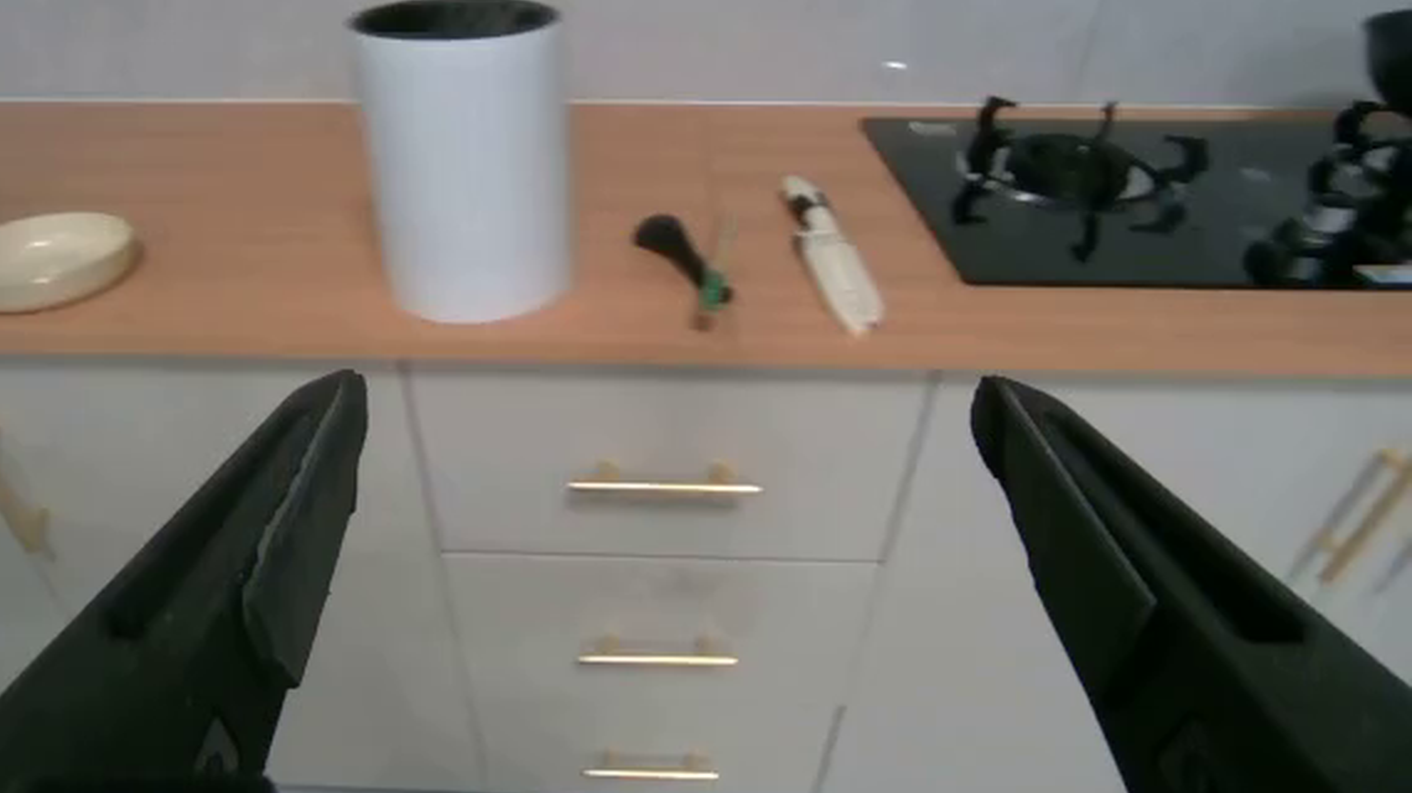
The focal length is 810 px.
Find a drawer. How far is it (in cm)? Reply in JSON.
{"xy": [803, 432], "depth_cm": 59.6}
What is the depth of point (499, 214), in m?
0.515
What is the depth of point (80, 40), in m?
0.975
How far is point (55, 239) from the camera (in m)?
0.646
